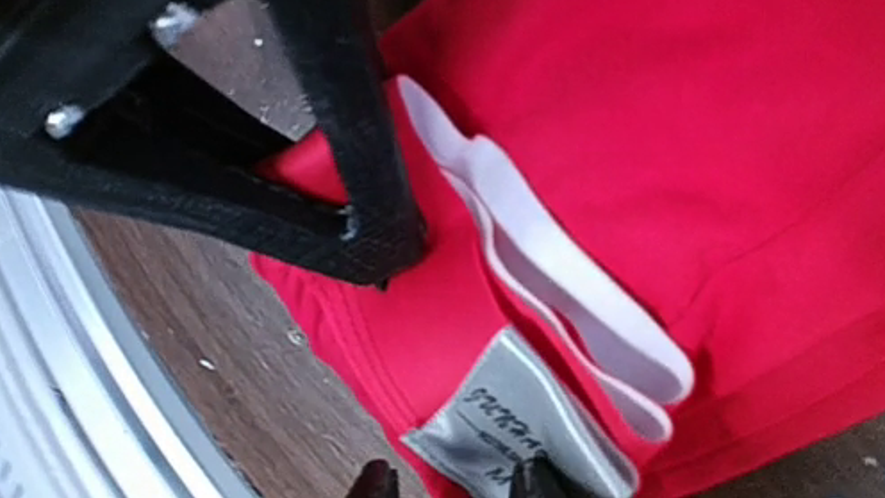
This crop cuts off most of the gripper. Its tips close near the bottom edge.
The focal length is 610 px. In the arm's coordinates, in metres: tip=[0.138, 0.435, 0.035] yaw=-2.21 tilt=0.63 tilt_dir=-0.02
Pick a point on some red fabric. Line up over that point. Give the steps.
Red fabric: pixel (709, 41)
Going straight down, the gripper lands at: (470, 472)
Gap right in the image ≈ 0.042 m
Gap up in the image ≈ 0.073 m
Image right, in the arm's axes = (cos(yaw), sin(yaw)) = (cos(-2.21), sin(-2.21)) = (-0.597, -0.803)
Image up, in the arm's axes = (-sin(yaw), cos(yaw)) = (0.803, -0.597)
Move = gap right × image right + gap up × image up = 0.042 × (-0.597, -0.803) + 0.073 × (0.803, -0.597) = (0.034, -0.077) m
Target = tip + move = (0.138, 0.435) + (0.034, -0.077) = (0.172, 0.358) m
Distance to move = √(0.034² + (-0.077)²) = 0.084 m
Lined up before the move (within 0.02 m)? 0.084 ≥ 0.02, so no
